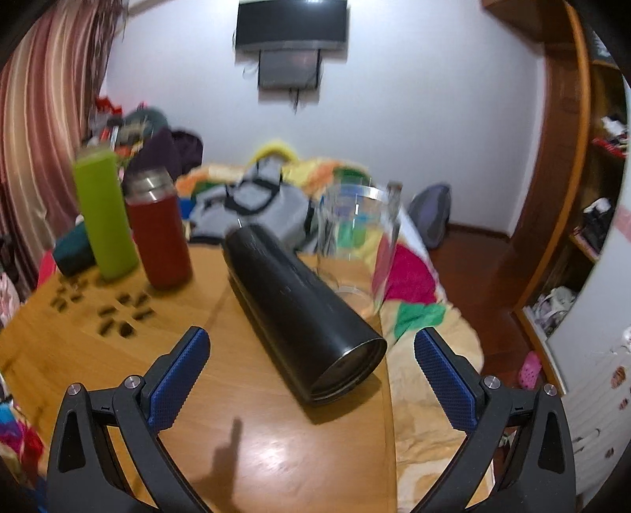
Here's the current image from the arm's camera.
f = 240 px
Say the depth of the surface at x=450, y=156. I need it in centimetres. Digits only. 146.1
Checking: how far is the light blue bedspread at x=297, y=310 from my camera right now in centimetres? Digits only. Not found.
farther from camera: the table at x=245, y=454 or the surface at x=292, y=121? surface at x=292, y=121
